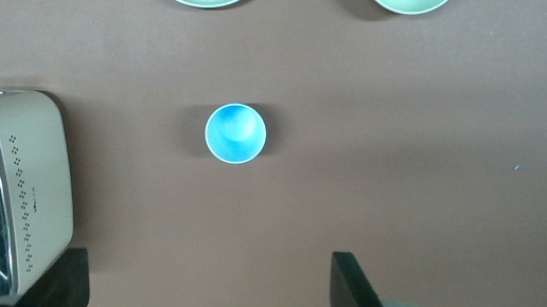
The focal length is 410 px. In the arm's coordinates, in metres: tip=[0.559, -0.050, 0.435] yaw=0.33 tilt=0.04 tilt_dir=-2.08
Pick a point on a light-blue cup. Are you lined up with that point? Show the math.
Light-blue cup: at (234, 129)
Where the gripper would land: (239, 127)
Gap right in the image: about -0.007 m
Gap up in the image: about -0.004 m
Image right, in the arm's axes = (cos(yaw), sin(yaw)) = (cos(0.33), sin(0.33)) = (0.946, 0.324)
Image up, in the arm's axes = (-sin(yaw), cos(yaw)) = (-0.324, 0.946)
Move = gap right * image right + gap up * image up = -0.007 * (0.946, 0.324) + (-0.004) * (-0.324, 0.946) = (-0.005, -0.006) m
Goal = tip + move = (0.559, -0.050) + (-0.005, -0.006) = (0.554, -0.056) m
Distance to move = sqrt((-0.005)^2 + (-0.006)^2) = 0.008 m
Lined up (within 0.02 m)? 0.008 < 0.02, so yes
